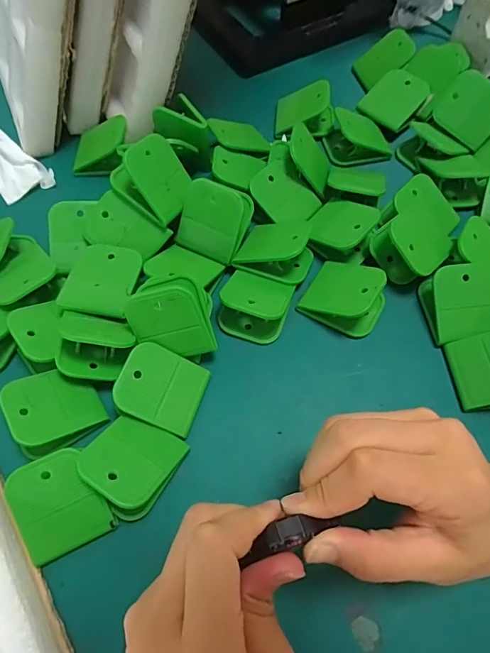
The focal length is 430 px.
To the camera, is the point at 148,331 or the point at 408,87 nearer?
the point at 148,331

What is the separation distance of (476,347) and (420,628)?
171 millimetres

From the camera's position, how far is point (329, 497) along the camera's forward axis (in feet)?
0.583

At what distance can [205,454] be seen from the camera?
272 mm

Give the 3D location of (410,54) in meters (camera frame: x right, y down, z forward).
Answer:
(0.156, -0.257, 0.402)

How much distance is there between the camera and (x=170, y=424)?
0.272m

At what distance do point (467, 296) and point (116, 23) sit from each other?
1.126 ft

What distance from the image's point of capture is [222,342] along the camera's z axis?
308 millimetres

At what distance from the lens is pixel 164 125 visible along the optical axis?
362mm

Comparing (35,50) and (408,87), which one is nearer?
(35,50)

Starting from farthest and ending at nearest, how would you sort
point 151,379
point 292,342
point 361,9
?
point 361,9 > point 292,342 > point 151,379

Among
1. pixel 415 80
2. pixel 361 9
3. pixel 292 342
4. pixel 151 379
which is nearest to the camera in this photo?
pixel 151 379

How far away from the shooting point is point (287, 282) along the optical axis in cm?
31.9

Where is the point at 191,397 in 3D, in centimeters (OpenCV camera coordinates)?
(-3.5, 4.7, 28.2)

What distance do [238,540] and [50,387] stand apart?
17.1cm

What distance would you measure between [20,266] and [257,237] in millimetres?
177

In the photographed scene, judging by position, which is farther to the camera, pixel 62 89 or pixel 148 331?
pixel 62 89

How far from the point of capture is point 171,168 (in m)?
0.316

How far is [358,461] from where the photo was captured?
6.72 inches

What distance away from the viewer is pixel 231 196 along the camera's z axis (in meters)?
0.303

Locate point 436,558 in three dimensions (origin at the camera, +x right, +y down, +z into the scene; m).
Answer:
(0.079, 0.096, 0.175)

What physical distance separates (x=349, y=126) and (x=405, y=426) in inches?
11.27
